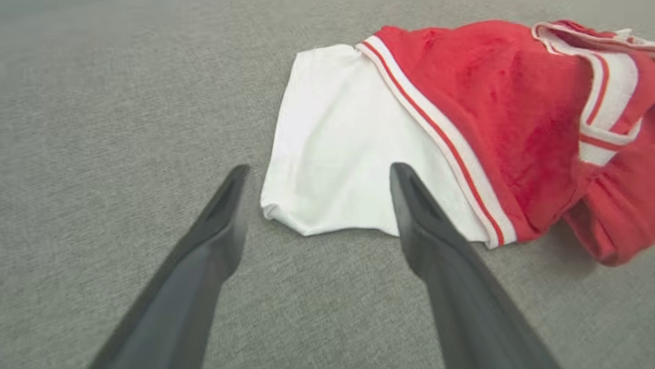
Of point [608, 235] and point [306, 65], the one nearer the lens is point [608, 235].
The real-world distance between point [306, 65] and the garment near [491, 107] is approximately 0.120 m.
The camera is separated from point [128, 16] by 0.237 m.
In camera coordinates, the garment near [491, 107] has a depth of 0.207 m.
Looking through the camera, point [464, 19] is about 0.296 m away.
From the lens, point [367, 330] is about 0.157 m away.
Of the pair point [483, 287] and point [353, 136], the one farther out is point [353, 136].
